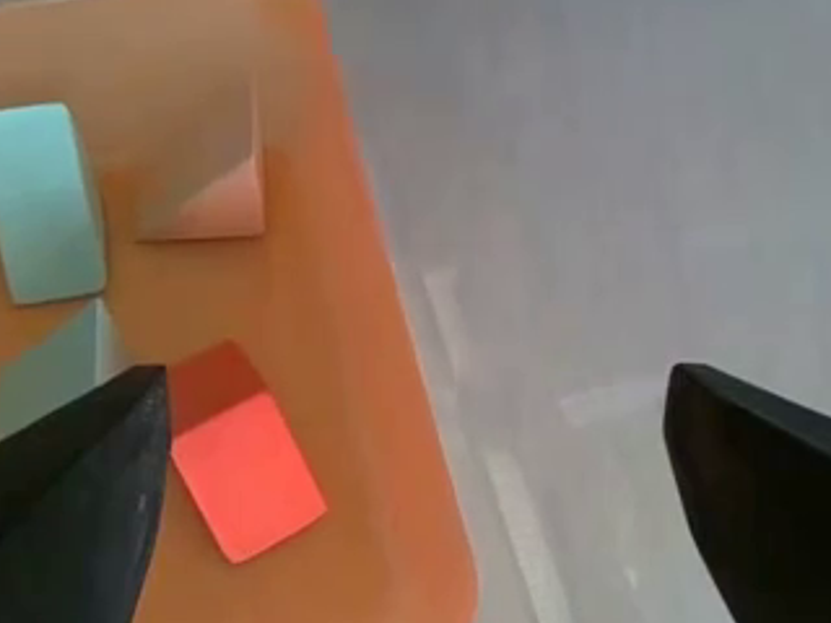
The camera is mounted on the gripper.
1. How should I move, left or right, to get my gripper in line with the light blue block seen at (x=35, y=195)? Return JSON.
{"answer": "left"}
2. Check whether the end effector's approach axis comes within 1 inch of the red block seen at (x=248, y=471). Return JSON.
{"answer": false}
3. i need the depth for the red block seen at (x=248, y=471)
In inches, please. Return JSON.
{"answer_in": 8.4}
